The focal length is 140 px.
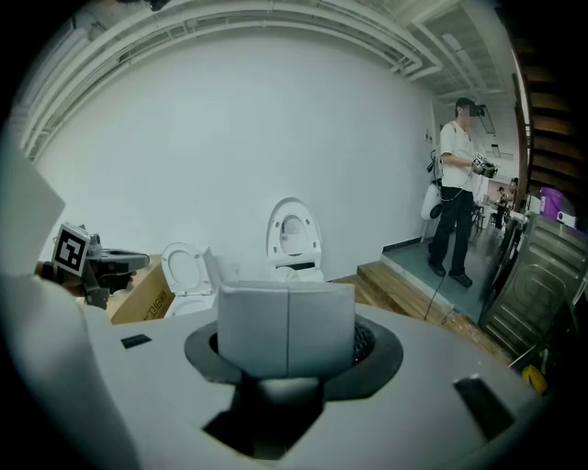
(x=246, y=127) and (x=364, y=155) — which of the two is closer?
(x=246, y=127)

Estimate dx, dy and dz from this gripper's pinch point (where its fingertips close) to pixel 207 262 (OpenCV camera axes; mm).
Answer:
(-611, 163, 779)

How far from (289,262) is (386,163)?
54.55 inches

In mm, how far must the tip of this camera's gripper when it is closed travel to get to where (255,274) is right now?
1225

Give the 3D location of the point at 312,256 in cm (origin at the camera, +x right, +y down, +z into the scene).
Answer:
(14.4, 18.3, 104.7)

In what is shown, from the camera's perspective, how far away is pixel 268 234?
0.985 meters

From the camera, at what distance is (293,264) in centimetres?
105.1

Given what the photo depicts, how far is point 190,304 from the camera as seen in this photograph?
2.758ft

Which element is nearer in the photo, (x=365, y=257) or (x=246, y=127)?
(x=246, y=127)

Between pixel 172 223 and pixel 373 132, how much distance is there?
198.8 cm

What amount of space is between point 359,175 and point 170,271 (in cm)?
176.9

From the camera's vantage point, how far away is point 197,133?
77.2 centimetres

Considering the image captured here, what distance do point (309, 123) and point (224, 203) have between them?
3.014 ft

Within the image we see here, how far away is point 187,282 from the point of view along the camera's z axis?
2.770 ft

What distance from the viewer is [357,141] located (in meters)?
1.072

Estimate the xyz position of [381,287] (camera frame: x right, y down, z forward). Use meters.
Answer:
(0.857, 0.540, 1.175)

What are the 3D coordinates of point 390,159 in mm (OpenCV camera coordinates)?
(1023, -784, 1207)

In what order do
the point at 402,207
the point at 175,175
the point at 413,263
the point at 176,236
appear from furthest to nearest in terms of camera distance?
the point at 402,207 → the point at 413,263 → the point at 176,236 → the point at 175,175

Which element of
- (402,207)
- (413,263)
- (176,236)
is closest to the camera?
(176,236)

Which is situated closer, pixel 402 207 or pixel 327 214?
pixel 327 214

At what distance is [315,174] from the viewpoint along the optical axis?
1087 millimetres

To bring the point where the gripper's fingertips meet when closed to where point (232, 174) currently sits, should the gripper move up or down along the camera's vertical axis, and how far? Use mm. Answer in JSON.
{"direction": "up", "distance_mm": 483}

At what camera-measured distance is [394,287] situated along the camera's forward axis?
3.719 feet

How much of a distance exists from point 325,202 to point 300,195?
0.781 feet

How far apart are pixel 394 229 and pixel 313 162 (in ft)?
4.303

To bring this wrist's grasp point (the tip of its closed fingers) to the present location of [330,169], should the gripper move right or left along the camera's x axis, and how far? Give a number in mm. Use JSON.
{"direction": "right", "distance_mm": 315}

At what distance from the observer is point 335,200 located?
1205 millimetres
